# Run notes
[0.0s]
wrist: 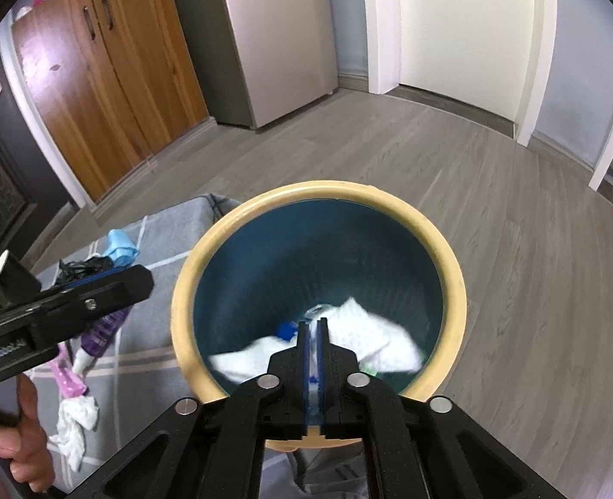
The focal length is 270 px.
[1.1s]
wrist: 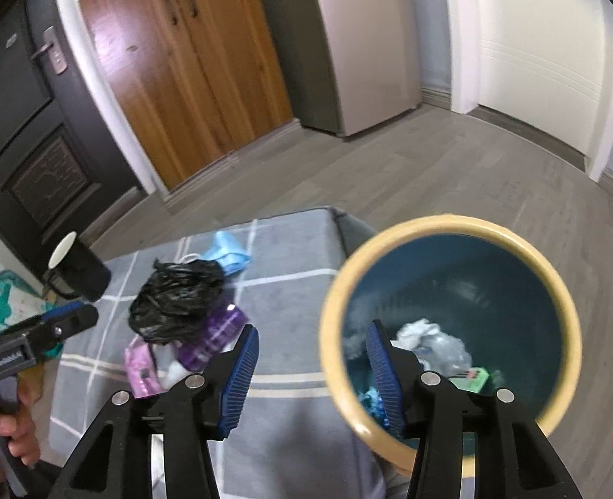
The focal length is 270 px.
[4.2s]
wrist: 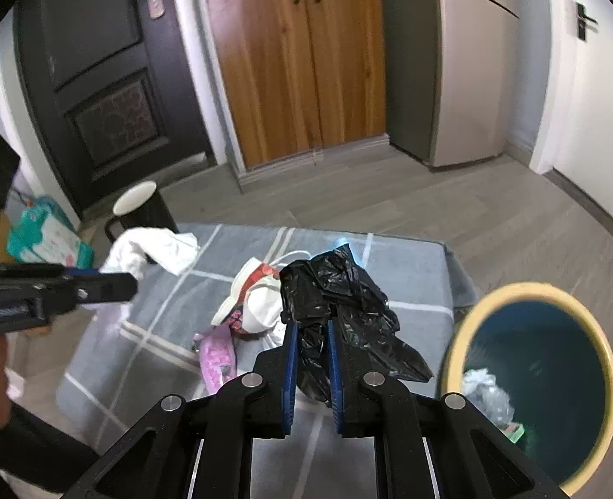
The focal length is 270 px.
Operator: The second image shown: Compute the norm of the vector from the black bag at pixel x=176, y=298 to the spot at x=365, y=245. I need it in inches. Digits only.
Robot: 7.8
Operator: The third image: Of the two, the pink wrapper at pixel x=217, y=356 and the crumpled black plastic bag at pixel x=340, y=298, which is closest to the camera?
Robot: crumpled black plastic bag
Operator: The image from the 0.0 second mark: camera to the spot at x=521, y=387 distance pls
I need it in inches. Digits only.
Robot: 12.5
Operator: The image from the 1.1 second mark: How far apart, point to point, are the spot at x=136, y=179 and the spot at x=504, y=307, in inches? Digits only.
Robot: 60.1
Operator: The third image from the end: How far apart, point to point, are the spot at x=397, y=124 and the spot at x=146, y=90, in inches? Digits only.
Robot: 37.2
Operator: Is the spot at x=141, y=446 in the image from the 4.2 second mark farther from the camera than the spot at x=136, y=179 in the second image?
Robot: no
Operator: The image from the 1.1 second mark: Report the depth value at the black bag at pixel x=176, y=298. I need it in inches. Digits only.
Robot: 9.4
